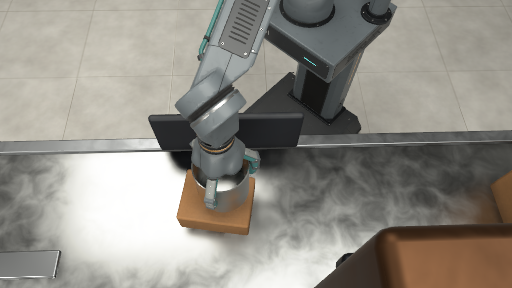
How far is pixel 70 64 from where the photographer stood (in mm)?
2217

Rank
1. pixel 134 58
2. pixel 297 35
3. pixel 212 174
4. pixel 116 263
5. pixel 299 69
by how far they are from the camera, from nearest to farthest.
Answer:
pixel 212 174 < pixel 116 263 < pixel 297 35 < pixel 299 69 < pixel 134 58

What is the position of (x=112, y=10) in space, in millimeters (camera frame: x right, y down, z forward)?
(-942, -876, 2437)

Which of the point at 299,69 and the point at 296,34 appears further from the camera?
the point at 299,69

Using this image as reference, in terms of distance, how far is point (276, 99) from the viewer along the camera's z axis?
1.814 m

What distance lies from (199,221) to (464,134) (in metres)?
0.725

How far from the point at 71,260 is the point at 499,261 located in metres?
0.834

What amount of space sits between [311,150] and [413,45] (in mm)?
1735

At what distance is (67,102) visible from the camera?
208.8 cm

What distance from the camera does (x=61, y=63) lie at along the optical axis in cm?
222.0

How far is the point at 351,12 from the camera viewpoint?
108.8 cm

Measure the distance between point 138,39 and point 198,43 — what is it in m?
0.377

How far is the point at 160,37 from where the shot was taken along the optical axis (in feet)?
7.653

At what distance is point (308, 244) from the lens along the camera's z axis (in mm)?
851

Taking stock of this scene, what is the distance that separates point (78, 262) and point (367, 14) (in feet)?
3.250

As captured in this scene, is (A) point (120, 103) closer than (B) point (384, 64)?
Yes

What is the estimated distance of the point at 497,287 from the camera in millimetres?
234

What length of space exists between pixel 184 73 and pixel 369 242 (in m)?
2.053

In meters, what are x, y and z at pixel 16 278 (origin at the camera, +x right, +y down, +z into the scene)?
(-0.513, 0.288, 0.795)

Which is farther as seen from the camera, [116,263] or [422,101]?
[422,101]

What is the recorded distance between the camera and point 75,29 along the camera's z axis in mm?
2352

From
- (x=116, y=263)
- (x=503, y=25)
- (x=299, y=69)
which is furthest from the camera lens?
(x=503, y=25)

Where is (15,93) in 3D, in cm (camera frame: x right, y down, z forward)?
(-136.6, -28.7, 211.0)
